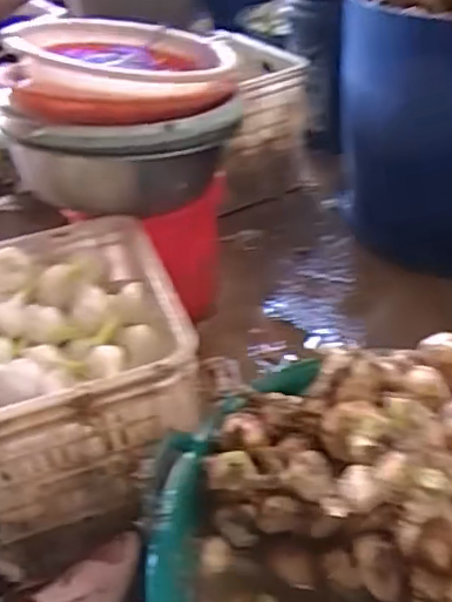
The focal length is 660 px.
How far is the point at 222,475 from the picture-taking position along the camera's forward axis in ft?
2.260

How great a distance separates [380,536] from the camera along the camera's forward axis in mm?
621

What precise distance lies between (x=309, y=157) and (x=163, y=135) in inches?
35.67

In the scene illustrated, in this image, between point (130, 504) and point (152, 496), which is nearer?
point (152, 496)

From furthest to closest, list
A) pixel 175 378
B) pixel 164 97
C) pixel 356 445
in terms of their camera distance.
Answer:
1. pixel 164 97
2. pixel 175 378
3. pixel 356 445

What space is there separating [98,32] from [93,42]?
2.7cm

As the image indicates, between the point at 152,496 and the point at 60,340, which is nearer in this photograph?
the point at 152,496

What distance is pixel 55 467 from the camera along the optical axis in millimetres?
733

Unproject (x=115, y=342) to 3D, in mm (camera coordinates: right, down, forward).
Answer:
(-143, 53, 855)

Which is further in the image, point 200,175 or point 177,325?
point 200,175

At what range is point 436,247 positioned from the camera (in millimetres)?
1522

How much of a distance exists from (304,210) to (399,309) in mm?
396

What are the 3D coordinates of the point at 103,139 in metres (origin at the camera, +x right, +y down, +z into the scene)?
(-0.167, -0.221, 0.893)

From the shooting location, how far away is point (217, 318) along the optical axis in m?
1.275

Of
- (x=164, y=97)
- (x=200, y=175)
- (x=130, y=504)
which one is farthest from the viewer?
(x=200, y=175)

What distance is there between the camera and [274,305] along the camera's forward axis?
1.288 m

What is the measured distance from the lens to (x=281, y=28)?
203.4 cm

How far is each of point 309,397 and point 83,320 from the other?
32.3 centimetres

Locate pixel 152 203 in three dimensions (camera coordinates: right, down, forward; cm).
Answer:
(-12.4, -16.3, 110.0)

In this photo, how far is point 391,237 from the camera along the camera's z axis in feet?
5.075

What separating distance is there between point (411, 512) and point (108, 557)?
37.7 cm

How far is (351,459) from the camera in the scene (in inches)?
25.33

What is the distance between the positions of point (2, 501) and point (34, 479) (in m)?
0.050
